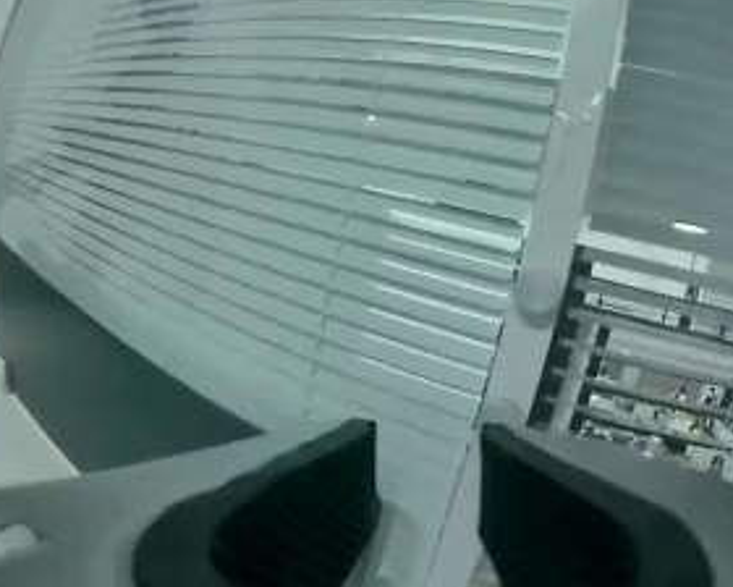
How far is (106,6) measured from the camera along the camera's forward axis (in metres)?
0.462

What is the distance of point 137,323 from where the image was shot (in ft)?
1.387

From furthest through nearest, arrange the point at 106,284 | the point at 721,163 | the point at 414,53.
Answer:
the point at 106,284 > the point at 414,53 > the point at 721,163

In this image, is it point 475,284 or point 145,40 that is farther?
point 145,40

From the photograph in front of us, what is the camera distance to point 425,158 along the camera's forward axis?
277 mm

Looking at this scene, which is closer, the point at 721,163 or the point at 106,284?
the point at 721,163

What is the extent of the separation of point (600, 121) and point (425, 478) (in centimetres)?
28.6

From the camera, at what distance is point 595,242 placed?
22.8 cm

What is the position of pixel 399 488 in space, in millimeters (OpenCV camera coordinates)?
(22, 153, 301)

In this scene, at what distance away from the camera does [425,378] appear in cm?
28.8

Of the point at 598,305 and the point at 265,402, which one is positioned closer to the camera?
the point at 598,305

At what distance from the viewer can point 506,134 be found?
0.817 ft

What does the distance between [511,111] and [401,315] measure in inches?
6.68

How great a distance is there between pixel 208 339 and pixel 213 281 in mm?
55

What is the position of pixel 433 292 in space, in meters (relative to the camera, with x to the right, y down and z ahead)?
(0.048, 0.000, 0.281)

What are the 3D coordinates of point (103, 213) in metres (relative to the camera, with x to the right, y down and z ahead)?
(-0.331, -0.089, 0.451)

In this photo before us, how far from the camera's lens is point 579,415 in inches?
9.50

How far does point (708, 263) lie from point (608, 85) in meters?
0.137

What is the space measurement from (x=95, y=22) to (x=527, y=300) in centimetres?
71.2

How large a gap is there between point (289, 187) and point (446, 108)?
148 millimetres

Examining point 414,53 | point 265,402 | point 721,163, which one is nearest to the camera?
point 721,163

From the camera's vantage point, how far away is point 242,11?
34.7 centimetres

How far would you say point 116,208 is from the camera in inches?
17.25
